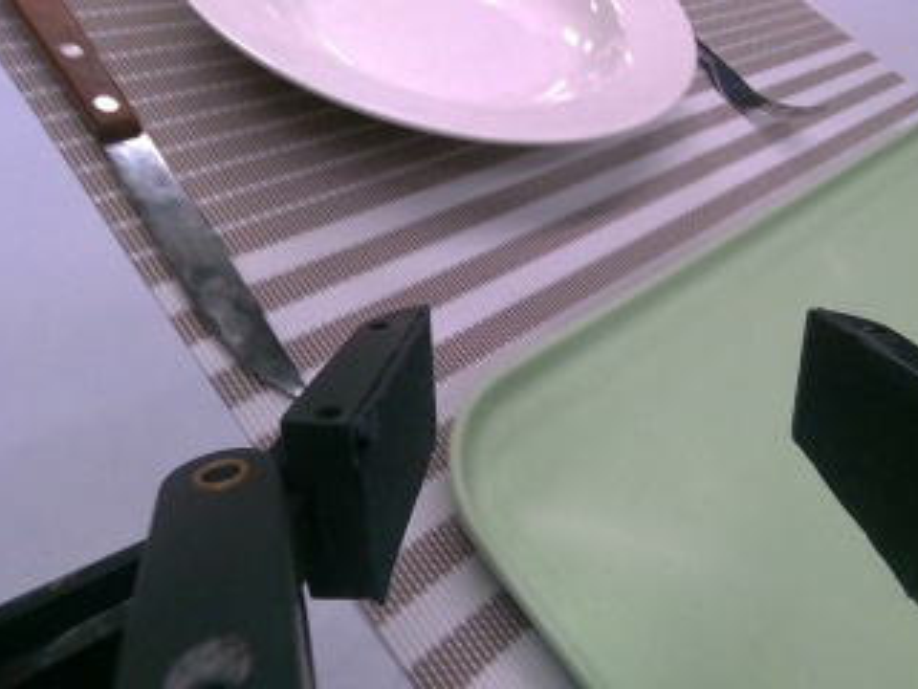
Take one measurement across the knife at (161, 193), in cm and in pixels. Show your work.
Actual size ≈ 1.3 cm
Endpoints: (139, 208), (178, 184)
Apparent size = √((178 − 139)² + (208 − 184)²) = 46 px
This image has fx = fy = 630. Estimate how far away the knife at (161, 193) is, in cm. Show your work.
Depth = focal length × actual size ÷ apparent size = 630 × 1.3 ÷ 46 = 17.8 cm
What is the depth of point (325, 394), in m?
0.076
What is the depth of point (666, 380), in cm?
20.7
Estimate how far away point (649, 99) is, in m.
0.242
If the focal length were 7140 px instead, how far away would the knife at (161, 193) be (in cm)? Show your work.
Depth = focal length × actual size ÷ apparent size = 7140 × 1.3 ÷ 46 = 201.8 cm
